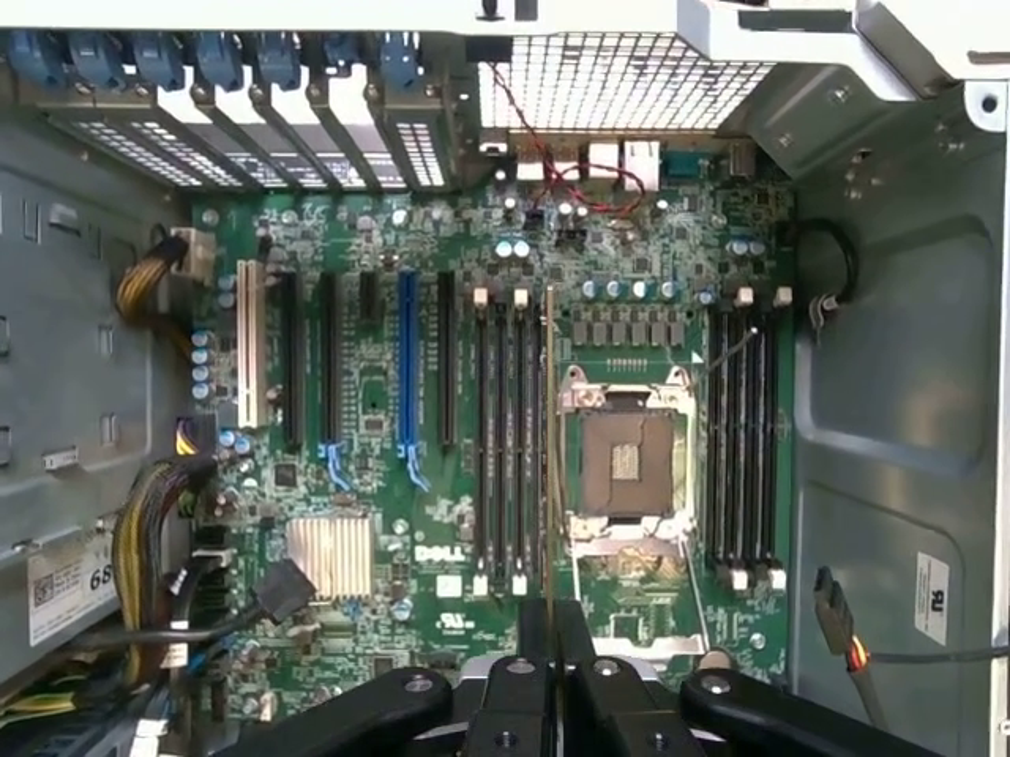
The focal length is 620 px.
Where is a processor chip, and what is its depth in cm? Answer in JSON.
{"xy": [625, 445], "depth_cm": 33.6}
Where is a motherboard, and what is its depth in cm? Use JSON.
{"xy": [395, 343], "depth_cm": 33.4}
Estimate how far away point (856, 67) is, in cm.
19.7
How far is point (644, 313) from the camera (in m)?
0.335
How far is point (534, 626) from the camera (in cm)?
12.1
